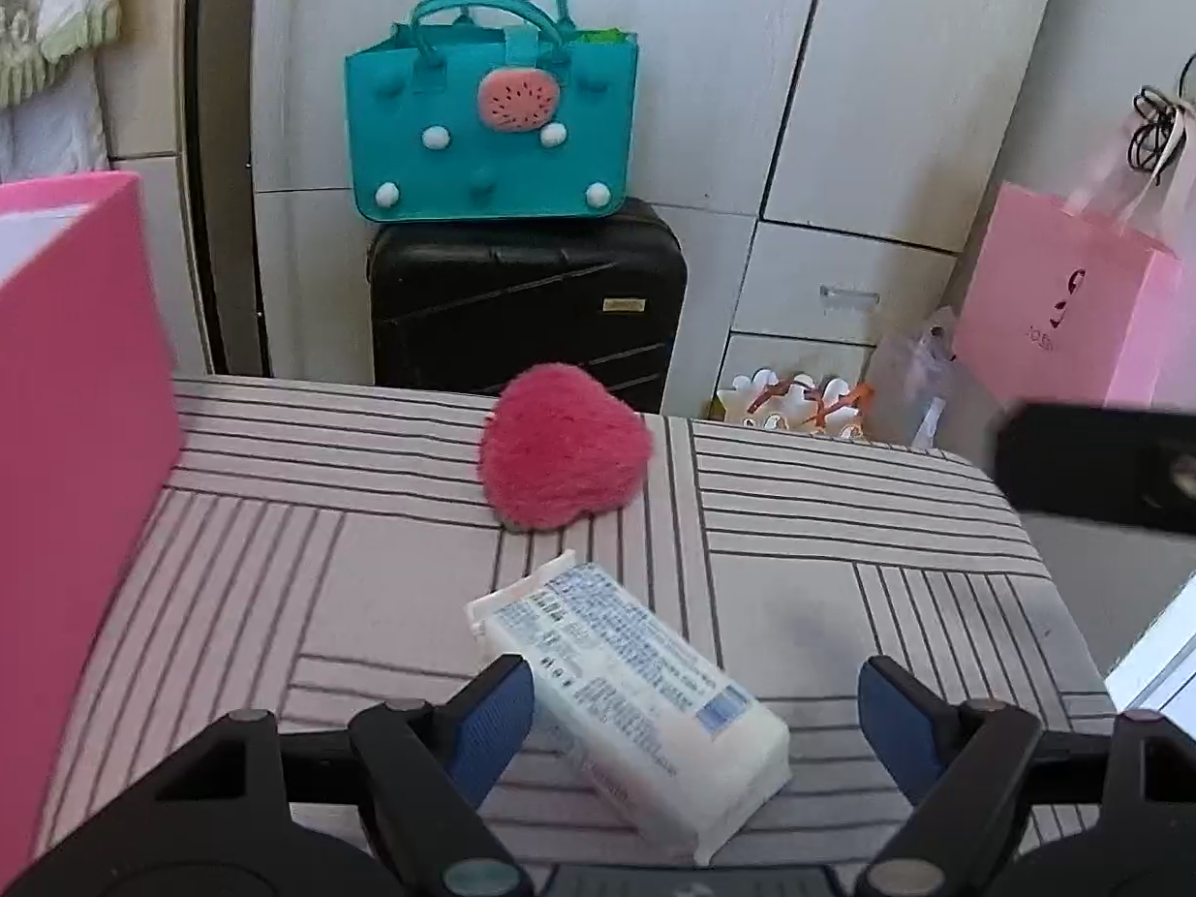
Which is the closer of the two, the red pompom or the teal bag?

the red pompom

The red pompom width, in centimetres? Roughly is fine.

6 centimetres

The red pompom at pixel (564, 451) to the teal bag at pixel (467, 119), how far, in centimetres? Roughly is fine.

57 centimetres

